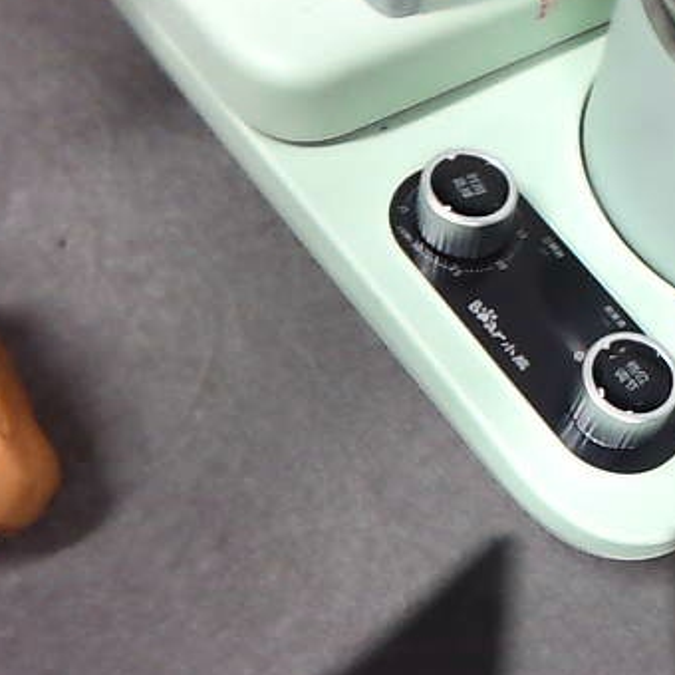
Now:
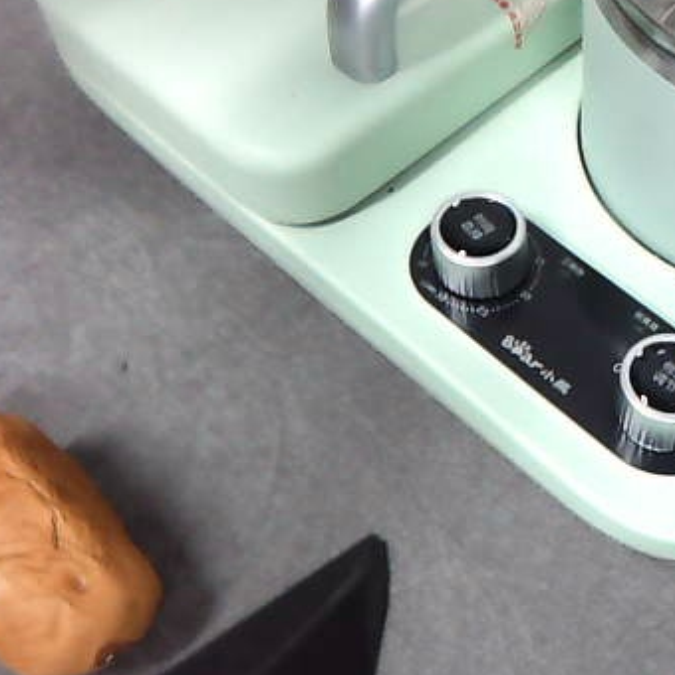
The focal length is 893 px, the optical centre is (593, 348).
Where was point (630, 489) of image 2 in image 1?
[564, 476]
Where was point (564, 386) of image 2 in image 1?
[523, 362]
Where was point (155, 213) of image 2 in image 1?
[126, 93]
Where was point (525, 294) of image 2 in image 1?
[500, 263]
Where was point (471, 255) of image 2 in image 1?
[457, 211]
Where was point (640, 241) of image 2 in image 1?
[622, 236]
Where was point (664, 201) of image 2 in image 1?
[657, 203]
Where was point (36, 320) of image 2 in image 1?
out of view
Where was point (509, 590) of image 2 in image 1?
[419, 552]
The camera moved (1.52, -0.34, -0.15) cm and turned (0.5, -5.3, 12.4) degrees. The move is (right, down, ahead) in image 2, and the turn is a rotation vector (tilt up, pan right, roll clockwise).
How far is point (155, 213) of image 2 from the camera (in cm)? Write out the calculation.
In image 1: (126, 93)
Lens distortion: small
Without the rotation = (126, 93) rotated by (-0.5, 5.3, -12.4) degrees = (187, 205)
Disparity in x = 187 - 155 = 32 px
Pixels from centre = 187 - 593 = -406 px
Depth = (focal length × move right - pixels from centre × move ahead) / disparity = (893 × 1.52 - (-406) × (-0.15)) / 32 = (1357.36 - 60.9) / 32 = 1296.46 / 32 = 40.5 cm
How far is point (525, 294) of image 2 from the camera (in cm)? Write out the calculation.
In image 1: (500, 263)
Lens distortion: small
Without the rotation = (500, 263) rotated by (-0.5, 5.3, -12.4) degrees = (567, 284)
Disparity in x = 567 - 525 = 42 px
Pixels from centre = 567 - 593 = -26 px
Depth = (focal length × move right - pixels from centre × move ahead) / disparity = (893 × 1.52 - (-26) × (-0.15)) / 42 = (1357.36 - 3.9) / 42 = 1353.46 / 42 = 32.2 cm
